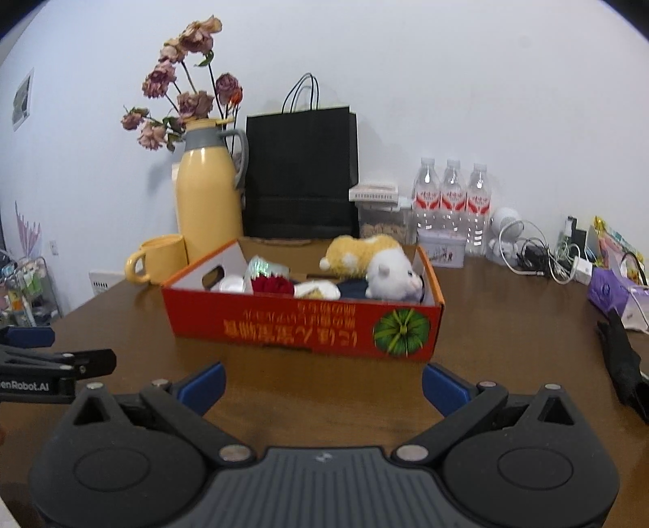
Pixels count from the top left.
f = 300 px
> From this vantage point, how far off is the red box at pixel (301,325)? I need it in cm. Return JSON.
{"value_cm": 31.4}
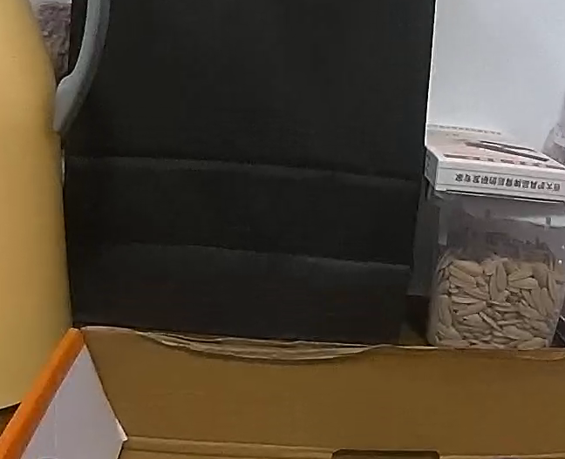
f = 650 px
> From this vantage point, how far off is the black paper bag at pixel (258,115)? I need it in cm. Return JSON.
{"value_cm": 44.0}
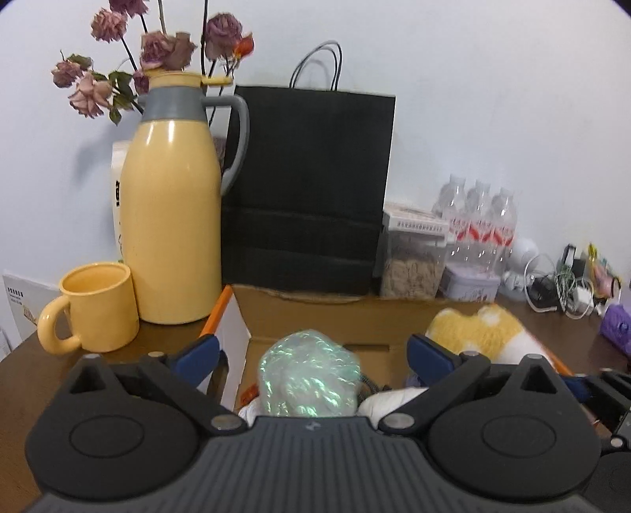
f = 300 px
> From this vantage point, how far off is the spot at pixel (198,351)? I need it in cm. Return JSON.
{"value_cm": 11.7}
